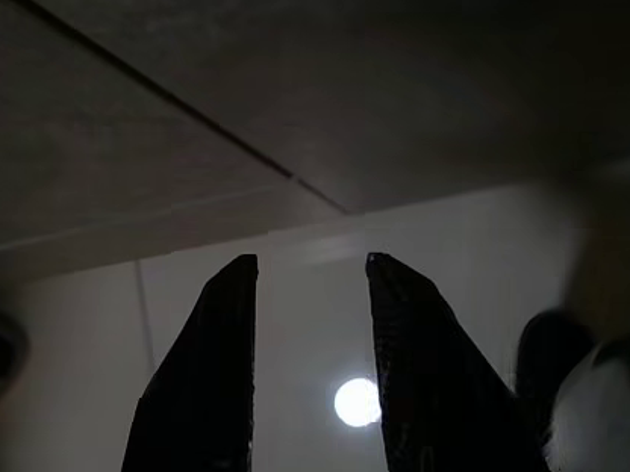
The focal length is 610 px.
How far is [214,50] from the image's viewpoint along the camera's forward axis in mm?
165

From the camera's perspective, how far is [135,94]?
0.617ft

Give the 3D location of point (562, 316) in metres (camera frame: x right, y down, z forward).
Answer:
(0.245, 0.080, 0.618)

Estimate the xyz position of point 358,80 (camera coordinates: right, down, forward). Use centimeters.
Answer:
(1.5, -5.5, 21.1)

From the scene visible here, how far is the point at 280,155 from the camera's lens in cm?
30.6

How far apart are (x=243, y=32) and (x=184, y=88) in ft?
0.145

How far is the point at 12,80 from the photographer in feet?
0.518

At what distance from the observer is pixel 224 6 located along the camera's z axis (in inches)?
5.46

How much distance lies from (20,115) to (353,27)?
0.360ft

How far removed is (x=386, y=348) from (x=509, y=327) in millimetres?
575

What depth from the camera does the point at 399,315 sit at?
8.9 cm

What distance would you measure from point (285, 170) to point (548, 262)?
15.21 inches

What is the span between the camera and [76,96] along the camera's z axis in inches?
7.06

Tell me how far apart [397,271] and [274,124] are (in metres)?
0.168

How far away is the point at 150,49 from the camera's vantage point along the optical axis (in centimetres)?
15.7

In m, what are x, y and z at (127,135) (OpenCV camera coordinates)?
(-0.074, -0.039, 0.231)

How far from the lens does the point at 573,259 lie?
2.037 ft
